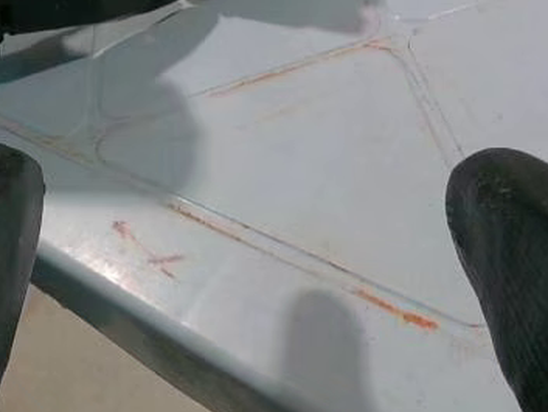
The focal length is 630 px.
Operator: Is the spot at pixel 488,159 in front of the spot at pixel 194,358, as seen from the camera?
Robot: yes
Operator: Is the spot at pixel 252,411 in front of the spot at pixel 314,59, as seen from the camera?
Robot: yes
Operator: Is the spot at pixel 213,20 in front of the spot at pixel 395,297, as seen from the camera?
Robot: no
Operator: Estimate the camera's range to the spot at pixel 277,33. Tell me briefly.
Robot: 0.215 metres or so.
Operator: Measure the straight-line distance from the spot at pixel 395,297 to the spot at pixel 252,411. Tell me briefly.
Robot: Roughly 0.041 metres.
